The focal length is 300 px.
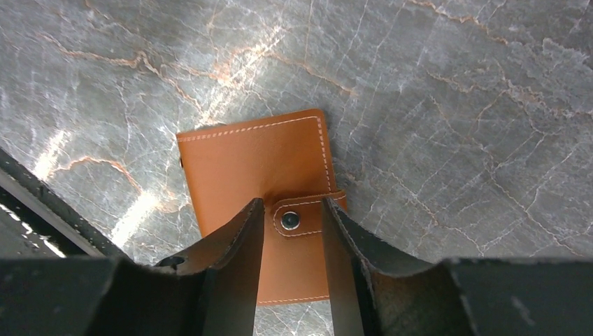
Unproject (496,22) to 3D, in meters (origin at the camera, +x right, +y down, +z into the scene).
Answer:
(0.089, -0.065, 0.133)

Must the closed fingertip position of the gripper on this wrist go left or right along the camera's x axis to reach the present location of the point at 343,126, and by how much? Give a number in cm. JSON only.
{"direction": "right", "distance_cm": 2.6}

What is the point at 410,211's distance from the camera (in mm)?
162

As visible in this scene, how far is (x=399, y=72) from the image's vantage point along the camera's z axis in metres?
0.144

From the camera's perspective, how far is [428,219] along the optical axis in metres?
0.162

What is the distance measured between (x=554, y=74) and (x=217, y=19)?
0.526 feet

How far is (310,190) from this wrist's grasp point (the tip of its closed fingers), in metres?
0.011

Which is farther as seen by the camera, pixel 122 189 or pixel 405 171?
pixel 122 189

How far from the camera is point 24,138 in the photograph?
7.33 inches

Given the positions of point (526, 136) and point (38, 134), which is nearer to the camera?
point (526, 136)

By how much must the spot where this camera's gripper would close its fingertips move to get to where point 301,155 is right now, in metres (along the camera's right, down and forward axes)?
(0.004, -0.024, -0.001)

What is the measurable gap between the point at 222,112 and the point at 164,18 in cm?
5.5

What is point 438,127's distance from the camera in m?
0.148

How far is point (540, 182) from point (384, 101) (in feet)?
0.285

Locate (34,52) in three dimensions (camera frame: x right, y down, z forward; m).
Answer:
(-0.148, -0.066, 0.170)

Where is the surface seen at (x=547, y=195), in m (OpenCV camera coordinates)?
(0.126, 0.013, 0.149)

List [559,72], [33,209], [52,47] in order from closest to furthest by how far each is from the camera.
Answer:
[559,72]
[52,47]
[33,209]

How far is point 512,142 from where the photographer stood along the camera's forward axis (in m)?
0.145

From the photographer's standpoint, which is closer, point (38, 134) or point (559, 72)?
point (559, 72)

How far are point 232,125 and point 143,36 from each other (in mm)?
69

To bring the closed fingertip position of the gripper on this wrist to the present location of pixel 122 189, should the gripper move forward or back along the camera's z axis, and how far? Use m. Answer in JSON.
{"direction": "forward", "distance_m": 0.036}

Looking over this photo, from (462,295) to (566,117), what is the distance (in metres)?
0.157

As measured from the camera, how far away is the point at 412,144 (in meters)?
0.152

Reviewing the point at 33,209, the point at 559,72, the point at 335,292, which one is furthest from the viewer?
the point at 33,209

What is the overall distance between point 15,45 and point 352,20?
0.618ft

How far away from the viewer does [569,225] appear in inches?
5.96

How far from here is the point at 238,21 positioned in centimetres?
14.9
